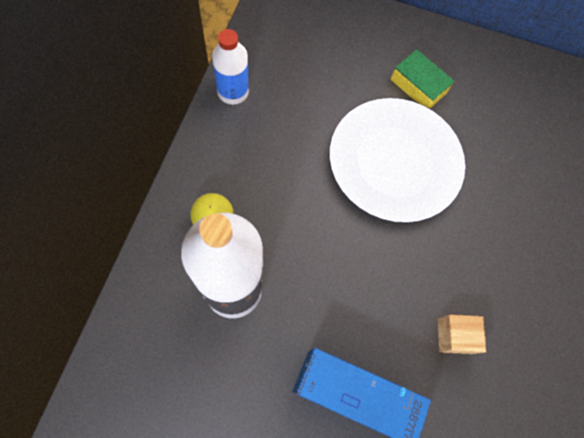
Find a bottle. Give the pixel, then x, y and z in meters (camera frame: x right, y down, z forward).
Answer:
(224, 263), at (-0.067, 0.044, 0.464)

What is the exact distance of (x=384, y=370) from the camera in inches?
27.57

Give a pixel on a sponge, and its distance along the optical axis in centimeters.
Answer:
[422,79], 83.3 centimeters

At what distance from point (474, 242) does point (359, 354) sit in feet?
0.897

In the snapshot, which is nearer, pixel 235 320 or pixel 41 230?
pixel 235 320

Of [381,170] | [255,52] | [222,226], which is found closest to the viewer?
[222,226]

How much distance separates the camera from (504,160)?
83.3 cm

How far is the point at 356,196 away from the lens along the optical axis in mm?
773

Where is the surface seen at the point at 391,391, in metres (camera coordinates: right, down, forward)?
(0.129, 0.225, 0.601)

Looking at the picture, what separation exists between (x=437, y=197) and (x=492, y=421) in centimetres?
35.4

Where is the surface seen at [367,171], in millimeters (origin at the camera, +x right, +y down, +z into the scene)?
(131, -83, 804)

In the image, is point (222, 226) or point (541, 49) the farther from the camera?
point (541, 49)

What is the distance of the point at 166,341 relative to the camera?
2.274ft

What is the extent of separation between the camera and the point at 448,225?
0.784 metres

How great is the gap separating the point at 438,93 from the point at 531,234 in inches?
11.50

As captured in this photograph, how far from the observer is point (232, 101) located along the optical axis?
82.7 cm

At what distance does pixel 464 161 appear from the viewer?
0.805m

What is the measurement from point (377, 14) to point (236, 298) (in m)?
0.668

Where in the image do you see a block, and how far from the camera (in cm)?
(461,334), 67.5 cm

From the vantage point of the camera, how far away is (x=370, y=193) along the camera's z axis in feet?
2.573
